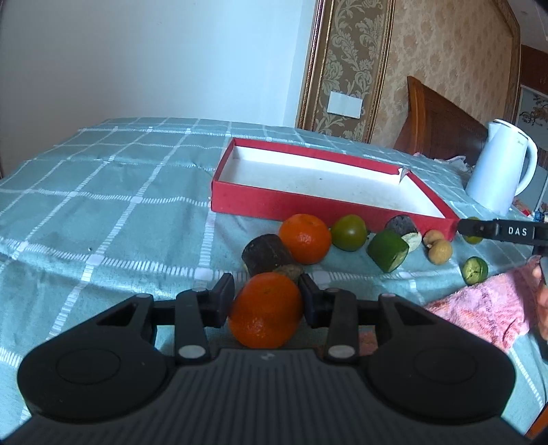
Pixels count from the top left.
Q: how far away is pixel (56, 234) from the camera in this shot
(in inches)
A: about 6.9 in
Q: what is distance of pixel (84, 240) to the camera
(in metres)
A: about 0.179 m
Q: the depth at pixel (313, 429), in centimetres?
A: about 3.6 cm
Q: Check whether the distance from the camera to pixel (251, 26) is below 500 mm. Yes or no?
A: no
